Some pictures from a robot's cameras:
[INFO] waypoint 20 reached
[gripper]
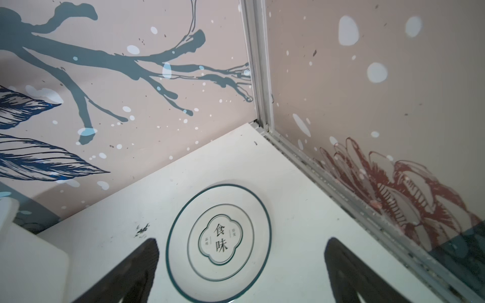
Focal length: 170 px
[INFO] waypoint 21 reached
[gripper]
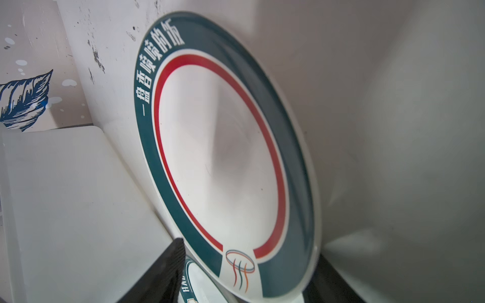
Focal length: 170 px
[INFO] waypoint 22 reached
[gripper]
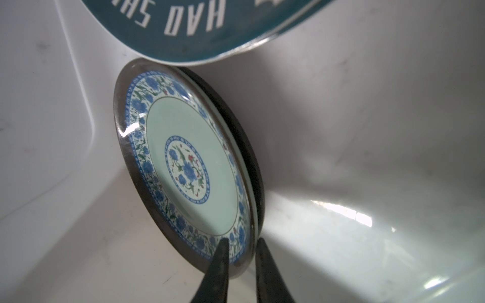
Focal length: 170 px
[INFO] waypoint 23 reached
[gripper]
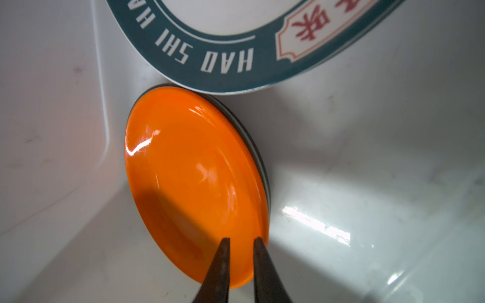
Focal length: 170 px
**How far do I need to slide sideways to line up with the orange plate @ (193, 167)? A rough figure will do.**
4 cm left, roughly.

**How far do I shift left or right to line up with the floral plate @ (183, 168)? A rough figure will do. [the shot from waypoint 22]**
Should be 4 cm left.

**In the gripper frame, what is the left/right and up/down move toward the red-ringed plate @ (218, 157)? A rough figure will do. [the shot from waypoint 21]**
1 cm left and 3 cm up in the gripper's own frame.

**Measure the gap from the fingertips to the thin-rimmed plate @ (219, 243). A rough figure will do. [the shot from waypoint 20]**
Roughly 23 cm.

